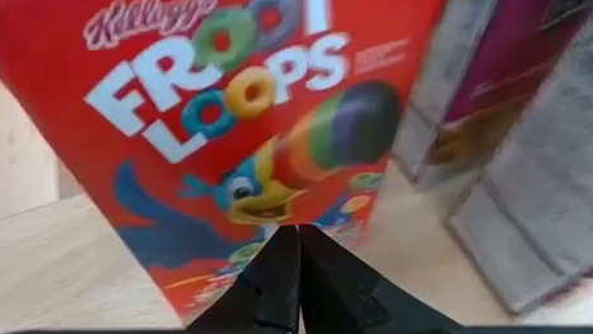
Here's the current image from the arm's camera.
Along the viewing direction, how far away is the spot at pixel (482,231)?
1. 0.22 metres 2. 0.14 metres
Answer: 2
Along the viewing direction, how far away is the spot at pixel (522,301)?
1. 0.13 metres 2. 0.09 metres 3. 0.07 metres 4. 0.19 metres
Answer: 1
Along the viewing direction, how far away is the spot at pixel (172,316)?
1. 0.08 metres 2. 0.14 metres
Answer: 2
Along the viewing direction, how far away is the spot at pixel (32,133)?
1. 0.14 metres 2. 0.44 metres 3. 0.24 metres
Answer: 3
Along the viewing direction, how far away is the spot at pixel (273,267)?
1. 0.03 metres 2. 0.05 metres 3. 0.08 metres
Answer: 3
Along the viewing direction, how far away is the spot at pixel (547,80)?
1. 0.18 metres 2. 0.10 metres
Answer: 2
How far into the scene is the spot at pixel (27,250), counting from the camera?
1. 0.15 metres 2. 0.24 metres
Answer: 1
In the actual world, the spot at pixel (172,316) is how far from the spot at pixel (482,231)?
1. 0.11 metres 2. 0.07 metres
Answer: 1
